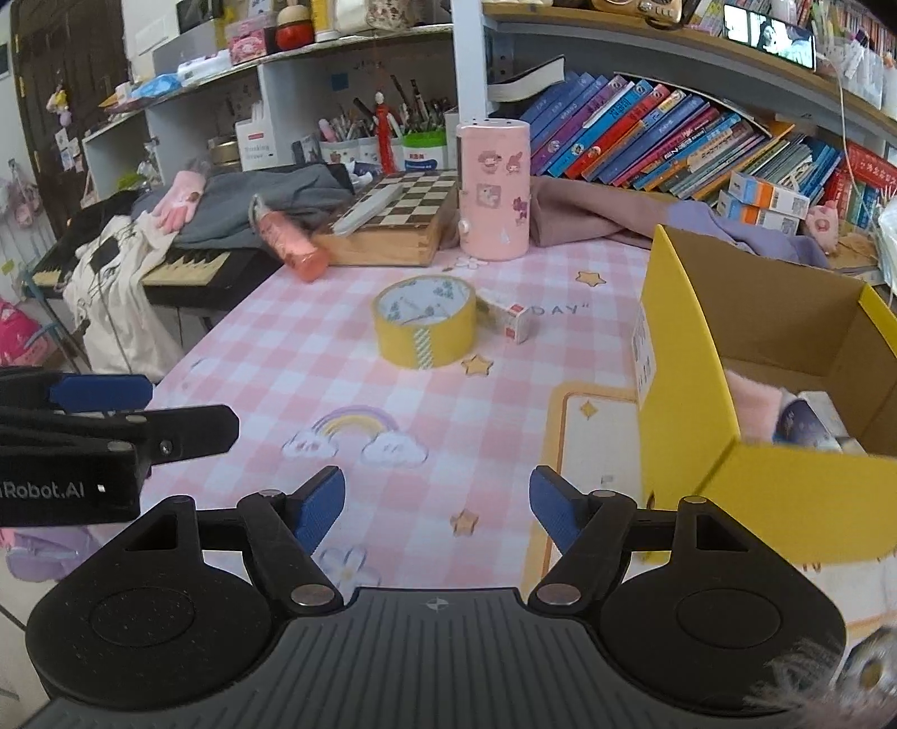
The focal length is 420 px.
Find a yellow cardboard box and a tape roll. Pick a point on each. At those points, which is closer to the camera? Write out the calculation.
Yellow cardboard box: at (777, 322), depth ≈ 27.9 cm
Tape roll: at (434, 330), depth ≈ 32.0 cm
Depths: 27.9 < 32.0
Closer to the camera: yellow cardboard box
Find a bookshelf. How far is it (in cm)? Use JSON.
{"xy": [618, 36], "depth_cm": 44.1}
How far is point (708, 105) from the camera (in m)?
0.439
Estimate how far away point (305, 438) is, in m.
0.294
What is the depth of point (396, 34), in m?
0.498
